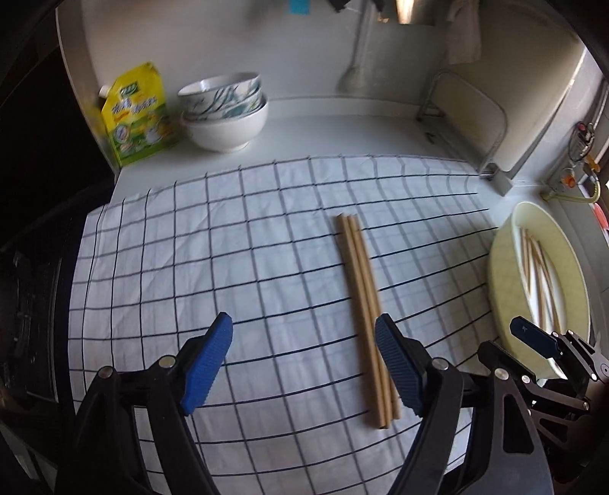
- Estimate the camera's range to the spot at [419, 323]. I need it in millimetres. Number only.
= 226
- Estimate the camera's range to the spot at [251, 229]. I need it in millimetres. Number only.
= 266
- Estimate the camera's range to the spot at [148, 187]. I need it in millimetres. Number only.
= 299
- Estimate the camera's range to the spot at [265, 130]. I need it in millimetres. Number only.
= 372
